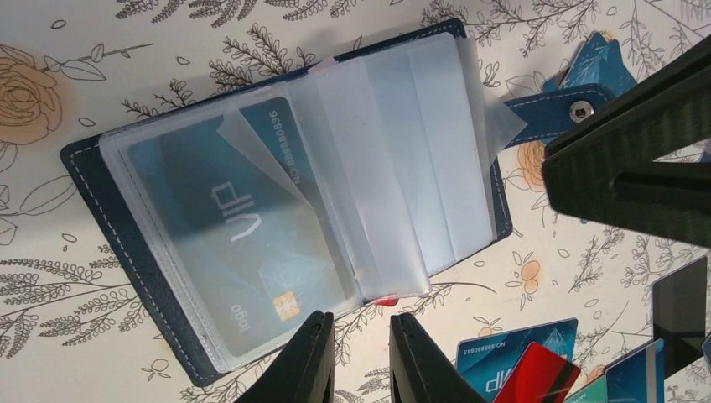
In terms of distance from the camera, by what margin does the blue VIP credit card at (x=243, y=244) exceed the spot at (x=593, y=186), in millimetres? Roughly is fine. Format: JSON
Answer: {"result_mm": 41}
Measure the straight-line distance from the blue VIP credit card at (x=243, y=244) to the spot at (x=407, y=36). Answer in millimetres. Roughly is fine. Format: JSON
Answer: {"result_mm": 106}
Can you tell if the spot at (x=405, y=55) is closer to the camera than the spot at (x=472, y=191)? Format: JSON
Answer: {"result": true}
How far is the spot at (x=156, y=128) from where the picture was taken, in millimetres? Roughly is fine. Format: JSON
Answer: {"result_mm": 114}
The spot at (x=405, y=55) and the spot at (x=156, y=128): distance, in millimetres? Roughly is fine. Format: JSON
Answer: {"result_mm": 92}
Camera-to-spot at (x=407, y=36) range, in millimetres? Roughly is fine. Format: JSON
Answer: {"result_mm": 150}
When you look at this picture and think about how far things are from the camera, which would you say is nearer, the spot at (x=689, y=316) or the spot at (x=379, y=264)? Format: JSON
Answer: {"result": "spot at (x=379, y=264)"}
